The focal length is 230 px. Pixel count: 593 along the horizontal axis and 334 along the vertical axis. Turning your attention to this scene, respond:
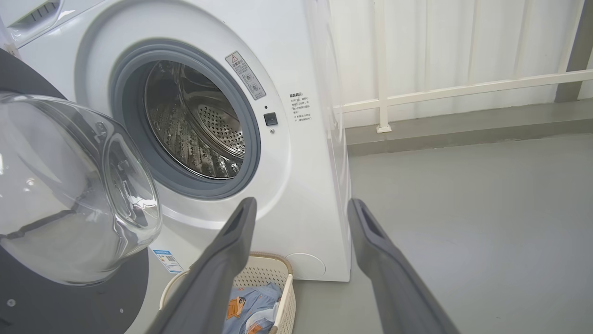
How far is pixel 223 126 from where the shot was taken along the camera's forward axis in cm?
83.8

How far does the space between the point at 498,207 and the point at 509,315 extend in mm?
374

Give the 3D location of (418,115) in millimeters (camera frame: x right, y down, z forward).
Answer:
(653, -275, 1274)

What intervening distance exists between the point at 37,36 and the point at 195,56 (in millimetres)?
334

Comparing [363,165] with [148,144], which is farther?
[363,165]

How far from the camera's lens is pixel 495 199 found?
0.74m

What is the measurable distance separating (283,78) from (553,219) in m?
0.84

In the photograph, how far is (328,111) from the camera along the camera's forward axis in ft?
1.37

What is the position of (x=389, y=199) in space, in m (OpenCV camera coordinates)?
(0.350, 0.121, 0.870)

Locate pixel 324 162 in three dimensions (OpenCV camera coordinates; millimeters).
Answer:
(49, -9, 419)

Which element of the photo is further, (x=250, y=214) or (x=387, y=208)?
(x=387, y=208)

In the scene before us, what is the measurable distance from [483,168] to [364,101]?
61.4 centimetres

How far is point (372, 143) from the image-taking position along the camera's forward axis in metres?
1.17

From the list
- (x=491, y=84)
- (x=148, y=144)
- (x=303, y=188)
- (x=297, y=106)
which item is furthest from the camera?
(x=491, y=84)

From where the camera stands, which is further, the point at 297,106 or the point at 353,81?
the point at 353,81

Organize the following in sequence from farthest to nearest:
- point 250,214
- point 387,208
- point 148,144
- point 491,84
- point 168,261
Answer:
point 491,84 > point 387,208 > point 168,261 > point 148,144 > point 250,214

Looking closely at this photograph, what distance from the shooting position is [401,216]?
0.77 metres

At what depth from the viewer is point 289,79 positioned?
36.6cm

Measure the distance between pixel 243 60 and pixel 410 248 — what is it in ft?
2.09

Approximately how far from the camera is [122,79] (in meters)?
0.45

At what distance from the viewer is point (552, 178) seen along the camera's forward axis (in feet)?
2.49

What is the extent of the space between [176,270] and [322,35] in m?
0.76

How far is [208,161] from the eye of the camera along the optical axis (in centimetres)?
80.1
